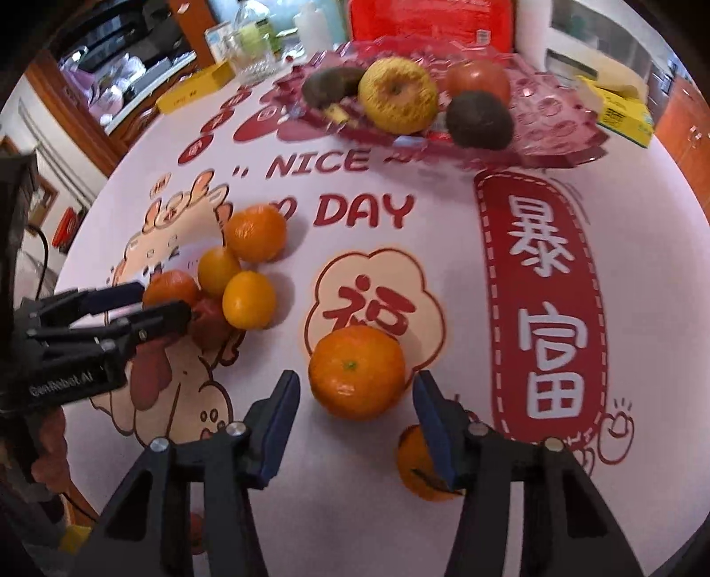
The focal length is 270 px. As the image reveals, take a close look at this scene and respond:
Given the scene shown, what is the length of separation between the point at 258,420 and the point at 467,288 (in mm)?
131

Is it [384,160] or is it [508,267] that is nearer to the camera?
[508,267]

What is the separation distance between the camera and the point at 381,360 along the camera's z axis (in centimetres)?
11.3

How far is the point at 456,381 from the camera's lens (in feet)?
0.442

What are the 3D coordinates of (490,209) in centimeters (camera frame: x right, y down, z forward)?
(9.7, -7.0, 17.0)

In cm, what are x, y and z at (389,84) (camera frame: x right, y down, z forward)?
(2.5, -16.6, 15.3)

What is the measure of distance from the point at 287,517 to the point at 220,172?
0.302m

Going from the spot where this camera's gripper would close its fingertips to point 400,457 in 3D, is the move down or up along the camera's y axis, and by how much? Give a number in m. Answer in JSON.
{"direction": "down", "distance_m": 0.032}

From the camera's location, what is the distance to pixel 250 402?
0.479 feet

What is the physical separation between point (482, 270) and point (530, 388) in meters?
0.078

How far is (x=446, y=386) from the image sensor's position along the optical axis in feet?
0.442

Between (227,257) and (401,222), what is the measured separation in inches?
4.58

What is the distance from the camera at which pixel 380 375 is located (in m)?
0.111

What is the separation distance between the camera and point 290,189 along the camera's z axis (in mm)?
202

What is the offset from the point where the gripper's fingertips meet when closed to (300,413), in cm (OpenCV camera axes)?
(-3.2, 2.4, 1.1)

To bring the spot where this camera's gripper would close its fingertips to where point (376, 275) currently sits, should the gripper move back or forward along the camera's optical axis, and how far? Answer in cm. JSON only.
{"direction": "forward", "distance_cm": 3.4}

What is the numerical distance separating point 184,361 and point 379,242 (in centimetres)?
15.9

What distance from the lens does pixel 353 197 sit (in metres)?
0.189

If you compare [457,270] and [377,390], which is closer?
[377,390]

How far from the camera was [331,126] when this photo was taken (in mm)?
123

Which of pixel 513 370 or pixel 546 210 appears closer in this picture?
pixel 513 370

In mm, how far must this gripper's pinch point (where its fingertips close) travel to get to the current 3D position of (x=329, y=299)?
55

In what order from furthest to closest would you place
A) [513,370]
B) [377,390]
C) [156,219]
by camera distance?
[156,219] > [513,370] > [377,390]

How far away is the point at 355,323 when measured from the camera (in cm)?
15.4

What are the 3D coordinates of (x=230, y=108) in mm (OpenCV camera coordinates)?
(-192, -303, 302)

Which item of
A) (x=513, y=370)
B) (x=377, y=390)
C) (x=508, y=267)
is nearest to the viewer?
(x=377, y=390)

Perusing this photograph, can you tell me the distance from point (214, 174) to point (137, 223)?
120 mm
